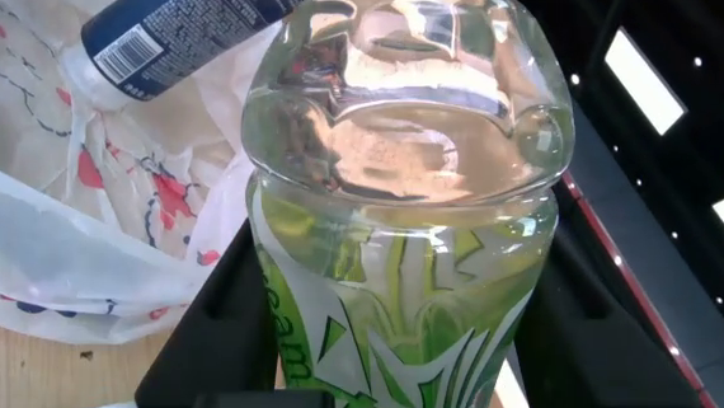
The distance from the camera to the surface at <132, 273> exceeds that to the surface at <40, 285> by 3.3 cm.
The range from the camera to the surface at <34, 278> is 16.4 cm.
Comparing the surface at <38, 113> with the surface at <95, 387>, the object at greater depth is the surface at <38, 113>.
From the lens, the surface at <116, 223> is about 25.2 cm away.
